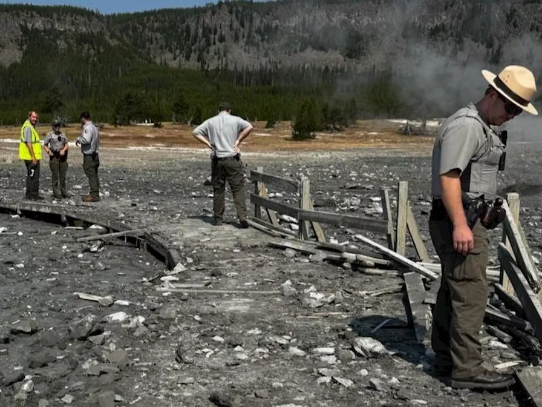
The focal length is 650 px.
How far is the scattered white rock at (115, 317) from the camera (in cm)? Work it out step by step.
Edge pixels: (105, 320), (128, 315)
Real span ≈ 25.0 cm
Apparent span = √((128 − 105)² + (320 − 315)²) = 24 px
Depth = focal length × real span ÷ apparent span = 650 × 25.0 ÷ 24 = 677.1 cm
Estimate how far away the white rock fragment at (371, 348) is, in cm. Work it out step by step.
Edge pixels: (352, 347), (387, 349)
Real span ≈ 29.0 cm
Apparent span = √((387 − 352)² + (349 − 347)²) = 35 px
Depth = focal length × real span ÷ apparent span = 650 × 29.0 ÷ 35 = 538.6 cm
